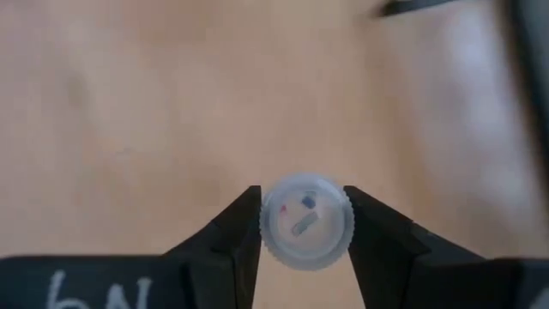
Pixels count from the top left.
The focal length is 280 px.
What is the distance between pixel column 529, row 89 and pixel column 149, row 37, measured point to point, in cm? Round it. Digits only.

44

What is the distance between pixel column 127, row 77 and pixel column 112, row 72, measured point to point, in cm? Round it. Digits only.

1

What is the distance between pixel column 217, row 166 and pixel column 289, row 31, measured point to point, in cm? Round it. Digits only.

13

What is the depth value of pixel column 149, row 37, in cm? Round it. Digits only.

20

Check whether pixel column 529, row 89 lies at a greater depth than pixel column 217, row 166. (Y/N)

Y

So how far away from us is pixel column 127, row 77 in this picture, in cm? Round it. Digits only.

20

